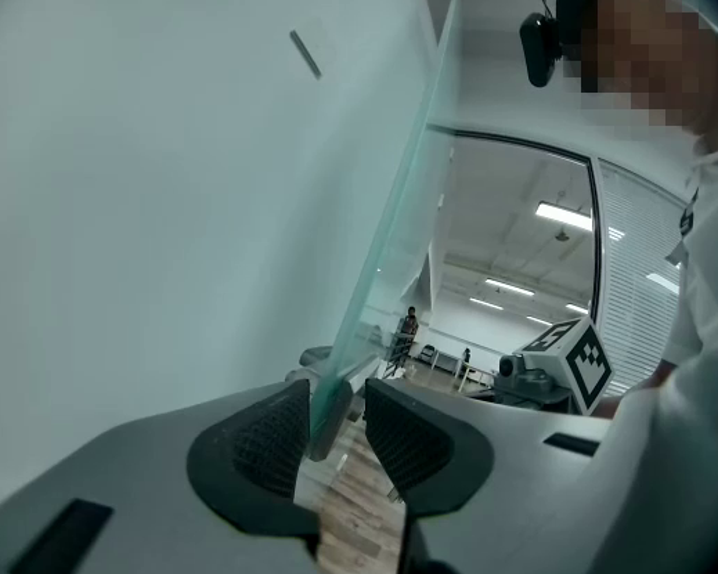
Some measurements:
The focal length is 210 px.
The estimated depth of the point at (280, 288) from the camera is 30.5 centimeters.
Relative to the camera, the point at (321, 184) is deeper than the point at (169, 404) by 13.7 centimeters.
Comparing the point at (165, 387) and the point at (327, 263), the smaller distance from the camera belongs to the point at (165, 387).
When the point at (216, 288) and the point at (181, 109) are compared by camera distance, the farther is the point at (216, 288).
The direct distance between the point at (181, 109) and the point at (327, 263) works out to 31.9 centimeters.
